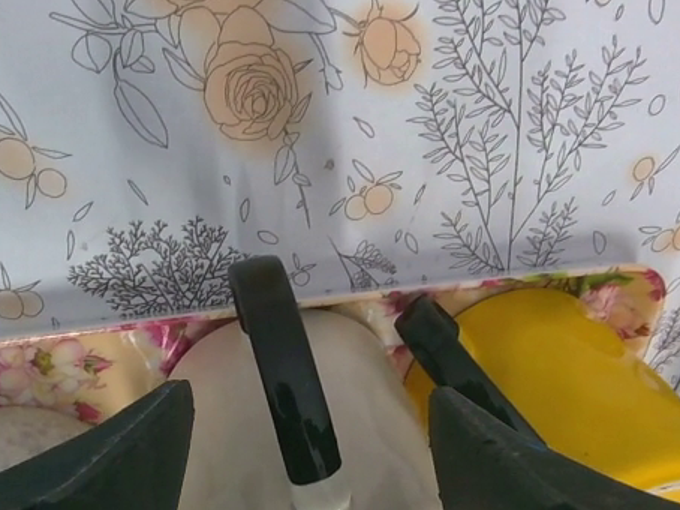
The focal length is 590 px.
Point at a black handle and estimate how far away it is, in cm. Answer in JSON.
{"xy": [267, 306], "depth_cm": 14.6}
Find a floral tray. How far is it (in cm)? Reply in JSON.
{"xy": [87, 377], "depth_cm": 19.9}
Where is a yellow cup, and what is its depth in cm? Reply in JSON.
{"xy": [592, 399], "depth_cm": 17.4}
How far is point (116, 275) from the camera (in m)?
0.184
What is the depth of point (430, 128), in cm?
17.9
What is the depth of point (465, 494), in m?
0.113
